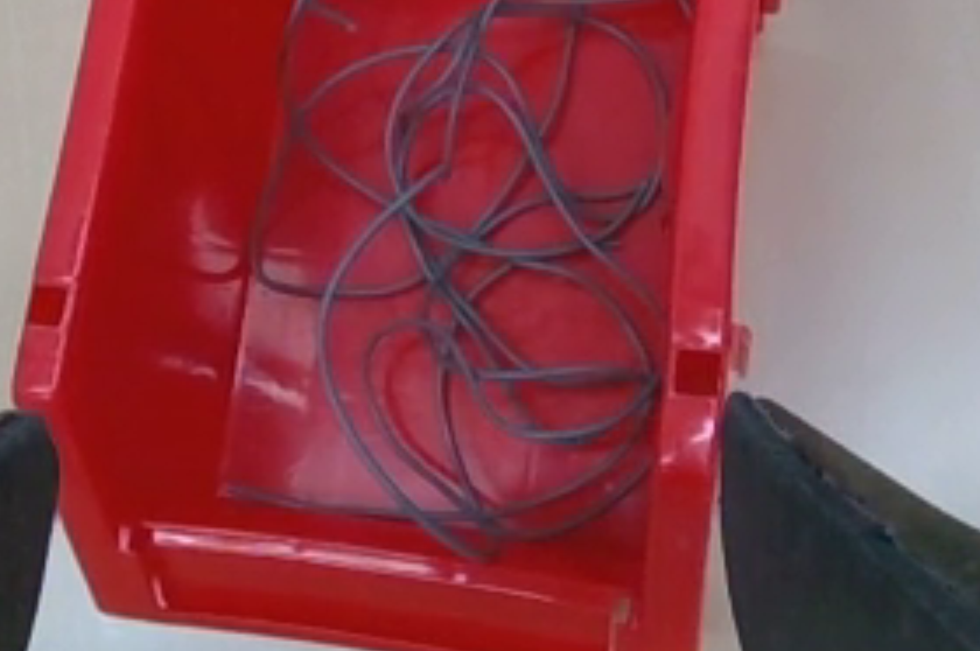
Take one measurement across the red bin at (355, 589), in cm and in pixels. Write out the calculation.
Actual size: about 11.7 cm
Edges: (72, 103), (735, 192)
Size in the image = sqrt((735 - 72)^2 + (192 - 103)^2) = 669 px
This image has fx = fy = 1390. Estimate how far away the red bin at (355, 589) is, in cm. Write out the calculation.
Distance = focal length * actual size / size in the image = 1390 * 11.7 / 669 = 24.3 cm
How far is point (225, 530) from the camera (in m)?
0.261
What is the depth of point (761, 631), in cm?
13.2
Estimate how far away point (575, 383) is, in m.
0.292
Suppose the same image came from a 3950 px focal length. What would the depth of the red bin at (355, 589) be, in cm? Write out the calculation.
Distance = focal length * actual size / size in the image = 3950 * 11.7 / 669 = 69.1 cm
